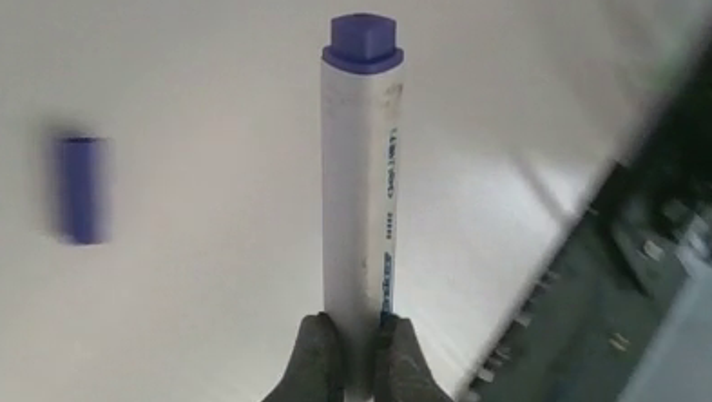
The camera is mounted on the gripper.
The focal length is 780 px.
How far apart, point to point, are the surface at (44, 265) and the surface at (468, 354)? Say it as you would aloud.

one hundred ninety-eight millimetres

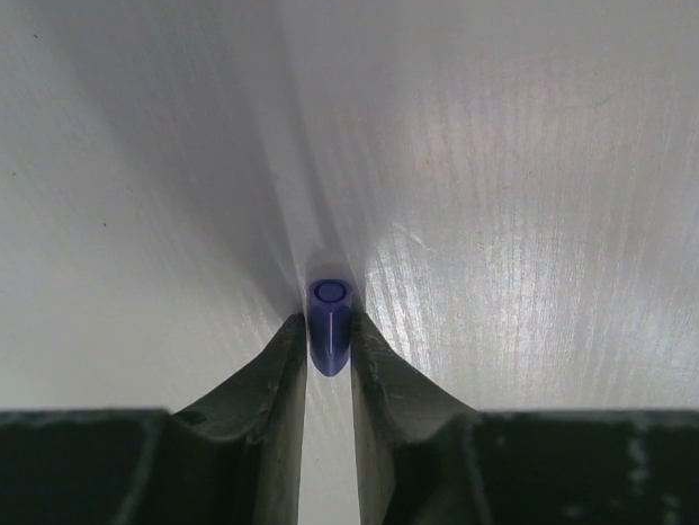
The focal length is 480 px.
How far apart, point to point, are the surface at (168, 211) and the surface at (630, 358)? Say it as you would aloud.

one hundred fifty-seven millimetres

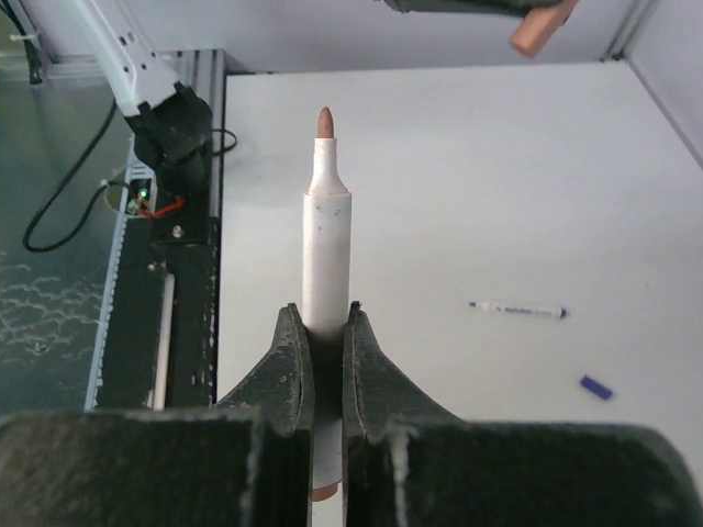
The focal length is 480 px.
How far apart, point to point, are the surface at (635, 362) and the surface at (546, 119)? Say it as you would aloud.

four hundred six millimetres

